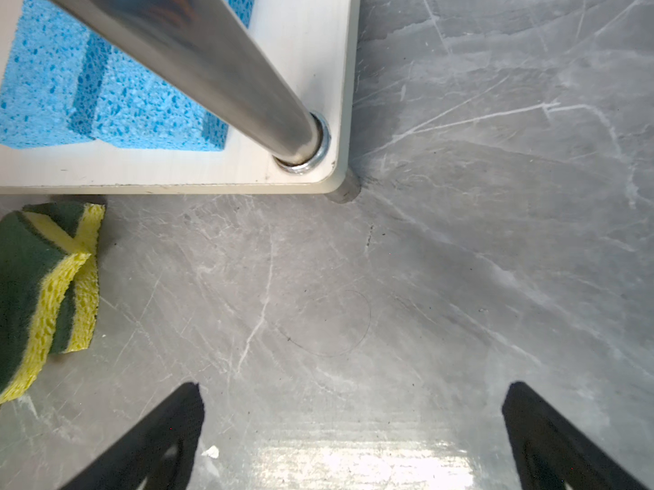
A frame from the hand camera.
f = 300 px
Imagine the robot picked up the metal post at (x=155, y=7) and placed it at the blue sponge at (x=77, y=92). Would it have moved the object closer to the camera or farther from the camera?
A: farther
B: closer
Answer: A: farther
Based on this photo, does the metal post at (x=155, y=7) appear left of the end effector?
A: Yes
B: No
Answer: A: Yes
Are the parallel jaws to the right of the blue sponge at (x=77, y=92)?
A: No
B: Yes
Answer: B: Yes
